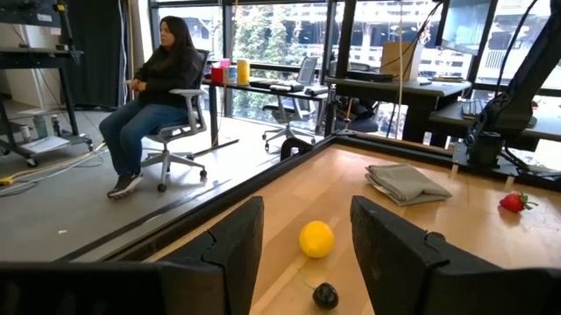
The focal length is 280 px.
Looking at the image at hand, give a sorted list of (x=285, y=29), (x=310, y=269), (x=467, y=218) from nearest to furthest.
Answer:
(x=310, y=269)
(x=467, y=218)
(x=285, y=29)

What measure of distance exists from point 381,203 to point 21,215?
2220 millimetres

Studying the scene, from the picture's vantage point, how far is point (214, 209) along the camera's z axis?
0.434 meters

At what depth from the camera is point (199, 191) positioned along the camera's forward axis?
2.173 metres

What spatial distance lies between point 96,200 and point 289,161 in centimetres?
190.9

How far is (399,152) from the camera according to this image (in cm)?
73.8

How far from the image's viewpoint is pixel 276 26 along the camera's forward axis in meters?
3.335

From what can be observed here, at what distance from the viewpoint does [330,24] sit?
10.250 feet

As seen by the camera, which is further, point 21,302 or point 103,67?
point 103,67

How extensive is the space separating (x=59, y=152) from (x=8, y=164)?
1.206 ft

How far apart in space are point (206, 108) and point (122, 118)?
109.3cm

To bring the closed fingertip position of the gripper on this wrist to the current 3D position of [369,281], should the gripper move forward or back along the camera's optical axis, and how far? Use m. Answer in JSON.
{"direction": "back", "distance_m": 0.022}

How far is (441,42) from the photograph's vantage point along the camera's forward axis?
811mm

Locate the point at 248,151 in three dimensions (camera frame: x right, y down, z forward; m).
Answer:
(-0.365, -0.094, 3.019)

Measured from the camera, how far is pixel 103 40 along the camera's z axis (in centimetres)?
348.6

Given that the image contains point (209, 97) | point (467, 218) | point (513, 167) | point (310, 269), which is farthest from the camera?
point (209, 97)

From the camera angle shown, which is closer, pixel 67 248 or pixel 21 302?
pixel 21 302

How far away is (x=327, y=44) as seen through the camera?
3.191m

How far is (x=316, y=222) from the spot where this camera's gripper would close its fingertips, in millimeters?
262

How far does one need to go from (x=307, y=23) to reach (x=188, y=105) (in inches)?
77.57

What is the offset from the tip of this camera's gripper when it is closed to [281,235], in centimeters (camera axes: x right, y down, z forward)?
(-1.2, 8.7, 28.9)

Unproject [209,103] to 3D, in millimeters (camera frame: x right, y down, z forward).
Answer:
(-735, -574, 2855)

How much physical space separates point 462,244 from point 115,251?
0.455 metres

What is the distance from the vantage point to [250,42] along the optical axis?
3483 mm

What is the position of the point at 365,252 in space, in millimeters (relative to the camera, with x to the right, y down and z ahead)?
(26, 29, 90)

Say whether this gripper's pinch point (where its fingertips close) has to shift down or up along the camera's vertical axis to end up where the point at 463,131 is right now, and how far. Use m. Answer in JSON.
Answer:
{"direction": "up", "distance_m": 0.111}

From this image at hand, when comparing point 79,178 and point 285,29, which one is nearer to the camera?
point 79,178
